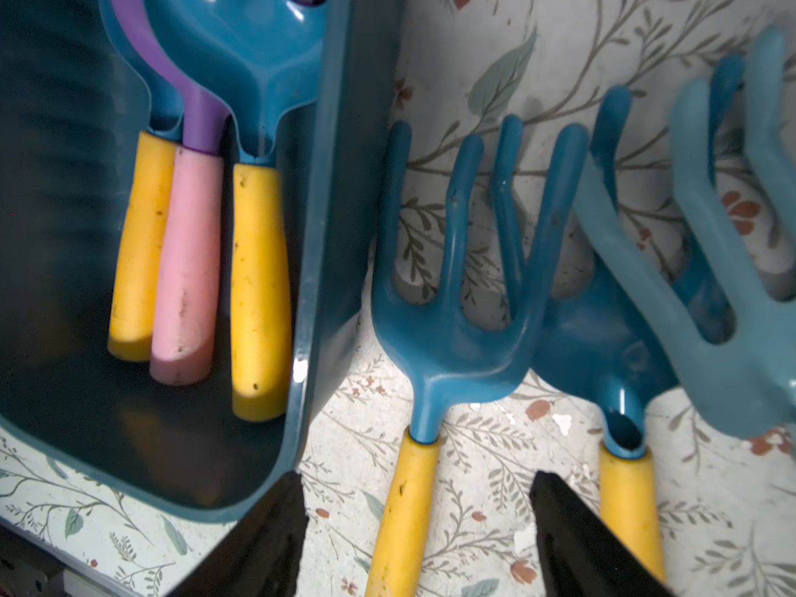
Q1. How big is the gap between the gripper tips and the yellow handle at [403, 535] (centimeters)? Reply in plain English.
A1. Straight-line range from the fingertips to the yellow handle at [403, 535]: 7.5 cm.

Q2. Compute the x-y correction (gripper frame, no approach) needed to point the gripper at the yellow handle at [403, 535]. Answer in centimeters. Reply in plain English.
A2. To line the gripper up with the yellow handle at [403, 535] in its own frame, it should move 1.0 cm left and 6.9 cm down.

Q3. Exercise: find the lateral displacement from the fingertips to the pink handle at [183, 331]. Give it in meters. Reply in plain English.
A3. Measured sideways from the fingers, the position of the pink handle at [183, 331] is 0.110 m left.

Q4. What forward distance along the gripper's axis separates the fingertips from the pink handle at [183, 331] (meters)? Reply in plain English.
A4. The forward offset of the pink handle at [183, 331] from the gripper's fingertips along the gripper's pointing direction is 0.068 m.

